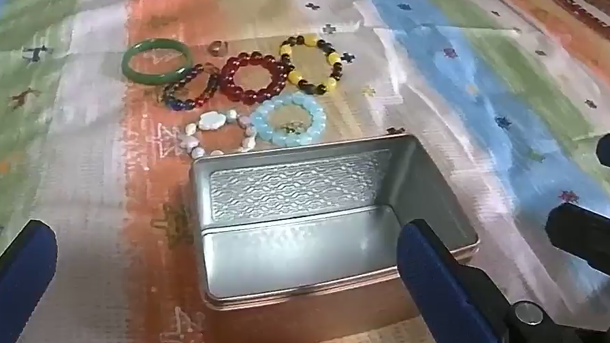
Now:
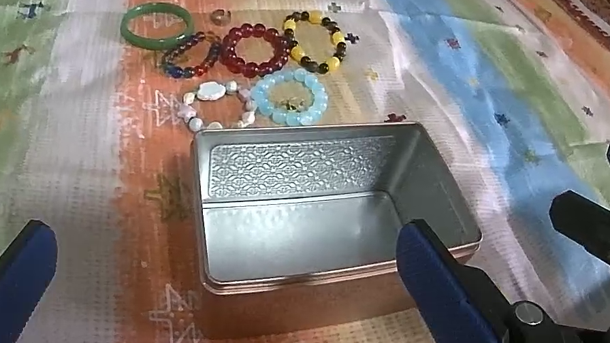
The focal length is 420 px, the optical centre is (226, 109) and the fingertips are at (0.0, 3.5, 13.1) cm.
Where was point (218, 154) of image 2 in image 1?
[218, 179]
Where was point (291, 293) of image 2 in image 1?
[293, 306]
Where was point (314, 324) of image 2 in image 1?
[320, 336]
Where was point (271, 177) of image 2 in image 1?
[272, 199]
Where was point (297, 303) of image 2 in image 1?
[301, 316]
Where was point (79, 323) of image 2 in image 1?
out of view
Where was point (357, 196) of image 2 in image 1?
[359, 211]
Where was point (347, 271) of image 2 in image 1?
[349, 280]
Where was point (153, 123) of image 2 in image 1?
[157, 155]
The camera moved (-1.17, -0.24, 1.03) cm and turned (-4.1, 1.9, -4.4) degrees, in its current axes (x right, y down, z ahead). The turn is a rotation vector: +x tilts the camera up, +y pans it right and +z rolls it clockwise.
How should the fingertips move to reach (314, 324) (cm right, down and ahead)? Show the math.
In image 1: (320, 336)
Lens distortion: noticeable, but triangulation still works here
Without the rotation = (320, 336) rotated by (4.1, -1.9, 4.4) degrees = (287, 303)
Disparity in x = 287 - 314 = -27 px
Pixels from centre = 287 - 226 = 61 px
Depth = (focal length × move right - pixels from centre × move ahead) / disparity = (420 × (-1.17) - 61 × 1.03) / (-27) = (-491.4 - 62.83) / (-27) = -554.23 / (-27) = 20.5 cm
Right of the camera ≈ 4.8 cm
Down from the camera ≈ 11.8 cm
From the fingertips = (right, down, depth) - fingertips = (4.8, 11.8, 20.5) - (0.0, 3.5, 13.1) = (4.8, 8.3, 7.4) cm
Would the fingertips close on that exact spot? no
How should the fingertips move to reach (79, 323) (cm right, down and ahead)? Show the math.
In image 1: out of view, so can't triangulate
Depth ≈ 19.2 cm
Right of the camera ≈ -7.8 cm
Down from the camera ≈ 11.4 cm
From the fingertips = (right, down, depth) - fingertips = (-7.8, 11.4, 19.2) - (0.0, 3.5, 13.1) = (-7.8, 7.9, 6.1) cm
Would the fingertips close on that exact spot? no
